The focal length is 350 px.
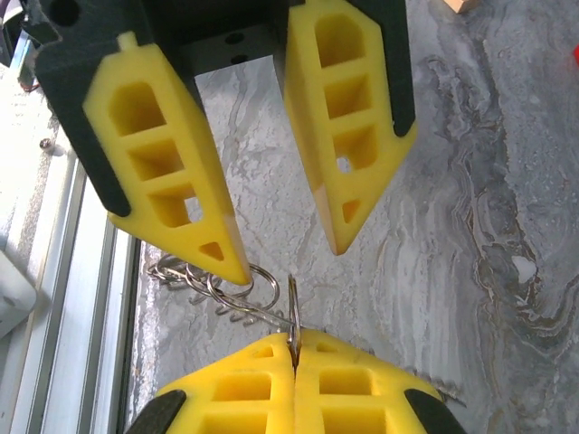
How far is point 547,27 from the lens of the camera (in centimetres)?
38.6

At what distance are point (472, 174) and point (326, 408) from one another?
0.297 m

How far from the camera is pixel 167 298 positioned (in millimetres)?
249

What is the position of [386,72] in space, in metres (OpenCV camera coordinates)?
(0.022, -0.034, 0.082)

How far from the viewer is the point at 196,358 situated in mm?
234

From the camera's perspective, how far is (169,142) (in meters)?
0.082

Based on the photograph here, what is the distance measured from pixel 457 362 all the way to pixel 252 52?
0.770 feet

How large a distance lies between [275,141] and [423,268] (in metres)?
0.160

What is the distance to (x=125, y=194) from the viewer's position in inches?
3.26

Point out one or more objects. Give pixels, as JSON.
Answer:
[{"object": "wire ring", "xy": [262, 282]}]

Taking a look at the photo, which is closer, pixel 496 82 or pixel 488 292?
pixel 488 292

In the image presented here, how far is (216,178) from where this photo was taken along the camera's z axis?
10.0 cm

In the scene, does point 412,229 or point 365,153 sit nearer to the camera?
point 365,153

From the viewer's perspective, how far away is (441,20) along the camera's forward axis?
38.2 cm

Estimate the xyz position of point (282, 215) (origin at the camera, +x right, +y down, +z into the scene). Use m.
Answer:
(-0.006, -0.001, 0.279)

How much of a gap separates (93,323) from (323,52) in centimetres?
24.0

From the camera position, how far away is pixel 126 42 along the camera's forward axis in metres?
0.074

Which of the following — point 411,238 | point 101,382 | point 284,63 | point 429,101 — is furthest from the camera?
point 429,101
